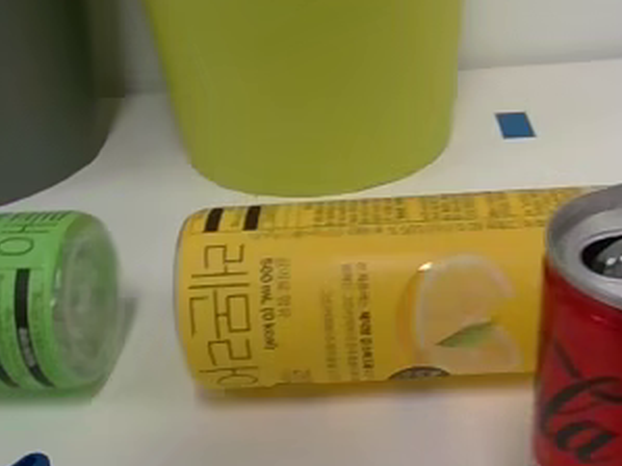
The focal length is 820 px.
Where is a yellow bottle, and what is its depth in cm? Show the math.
Location: (429, 283)
Endpoints: (375, 198), (385, 378)
Apparent size = √((385 − 375)² + (378 − 198)²) = 180 px
Physical size ≈ 6.1 cm
Depth = focal length × physical size ÷ apparent size = 820 × 6.1 ÷ 180 = 27.8 cm
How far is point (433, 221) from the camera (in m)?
0.27
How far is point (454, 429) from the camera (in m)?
0.27
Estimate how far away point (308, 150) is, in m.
0.41
